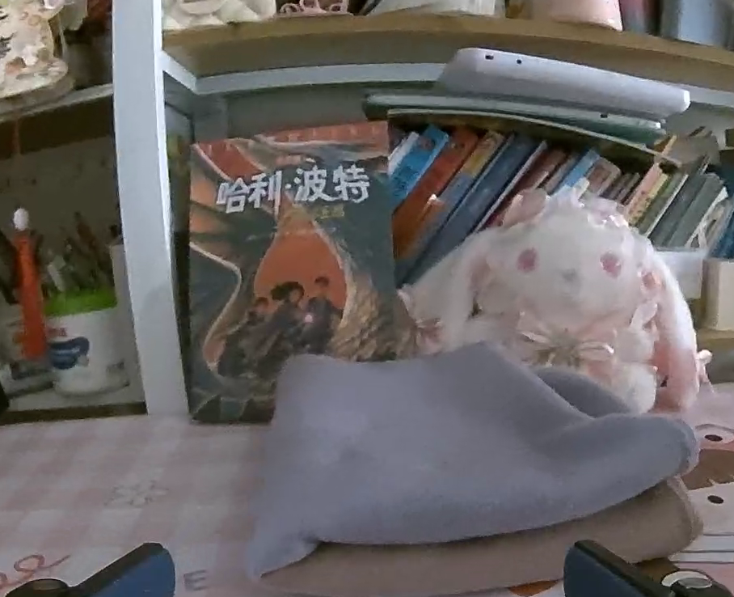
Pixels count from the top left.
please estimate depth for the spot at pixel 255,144 48.9 cm
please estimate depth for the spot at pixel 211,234 48.3 cm
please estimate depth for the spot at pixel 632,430 23.9 cm
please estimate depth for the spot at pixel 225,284 47.6 cm
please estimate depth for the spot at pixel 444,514 21.7 cm
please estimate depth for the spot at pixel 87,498 34.1 cm
